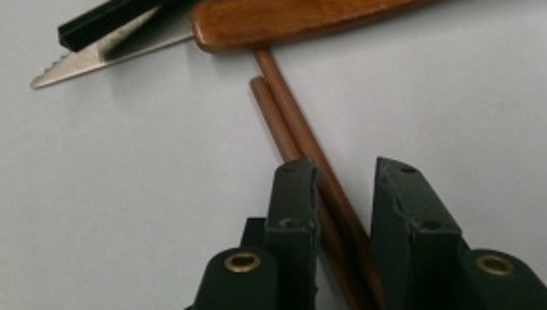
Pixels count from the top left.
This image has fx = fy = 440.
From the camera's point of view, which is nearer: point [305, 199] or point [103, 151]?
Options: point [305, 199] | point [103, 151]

point [305, 199]

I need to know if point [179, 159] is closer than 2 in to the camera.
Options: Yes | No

No

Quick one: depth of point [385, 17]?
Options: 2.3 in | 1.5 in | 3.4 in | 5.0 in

5.0 in

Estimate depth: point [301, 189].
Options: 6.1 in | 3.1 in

3.1 in

